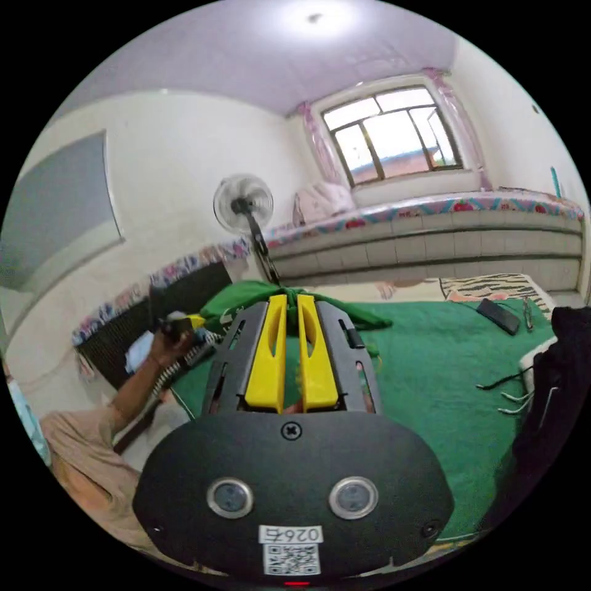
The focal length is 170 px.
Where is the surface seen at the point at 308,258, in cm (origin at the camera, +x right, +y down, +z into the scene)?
(9.8, -39.1, 168.4)

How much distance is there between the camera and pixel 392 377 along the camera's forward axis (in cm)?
43.6

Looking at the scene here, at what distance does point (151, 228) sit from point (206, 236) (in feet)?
1.785

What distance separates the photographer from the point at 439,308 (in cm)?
56.8

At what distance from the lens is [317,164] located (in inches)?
110.95

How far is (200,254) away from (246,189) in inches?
26.51

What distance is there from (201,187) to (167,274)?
1036mm

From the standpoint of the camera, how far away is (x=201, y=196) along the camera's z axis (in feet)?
4.783

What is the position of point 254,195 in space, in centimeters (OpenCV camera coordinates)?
(-35.2, -82.4, 123.3)

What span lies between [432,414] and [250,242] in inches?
76.50

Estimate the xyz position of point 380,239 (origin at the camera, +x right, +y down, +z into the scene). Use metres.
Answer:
(0.666, -0.475, 1.270)

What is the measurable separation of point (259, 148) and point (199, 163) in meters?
1.146

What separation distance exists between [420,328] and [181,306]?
61.60 inches

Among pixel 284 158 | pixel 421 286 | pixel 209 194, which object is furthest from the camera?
pixel 284 158

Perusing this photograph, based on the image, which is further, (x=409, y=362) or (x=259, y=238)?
(x=259, y=238)

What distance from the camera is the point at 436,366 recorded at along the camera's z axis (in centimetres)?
39.3

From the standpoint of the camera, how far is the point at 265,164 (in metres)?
2.136

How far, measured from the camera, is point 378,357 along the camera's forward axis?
1.681ft

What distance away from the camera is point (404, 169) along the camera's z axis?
93.18 inches

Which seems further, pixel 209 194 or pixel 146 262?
pixel 209 194

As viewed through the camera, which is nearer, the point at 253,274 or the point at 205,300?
the point at 205,300

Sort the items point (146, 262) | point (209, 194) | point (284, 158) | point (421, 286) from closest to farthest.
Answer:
point (421, 286) < point (146, 262) < point (209, 194) < point (284, 158)

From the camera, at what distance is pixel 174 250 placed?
1288mm
